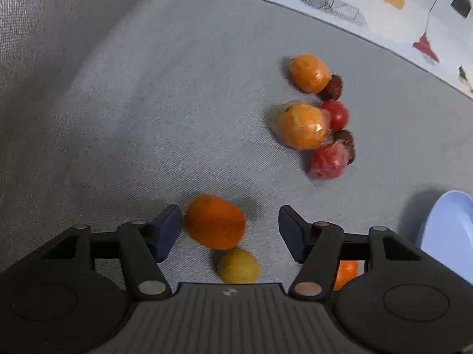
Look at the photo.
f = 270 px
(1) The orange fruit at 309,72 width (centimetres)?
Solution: The estimated width of the orange fruit at 309,72 is 4.3 centimetres.
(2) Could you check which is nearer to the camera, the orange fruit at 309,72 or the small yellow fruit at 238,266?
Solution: Looking at the orange fruit at 309,72 and the small yellow fruit at 238,266, what sits nearer the lens is the small yellow fruit.
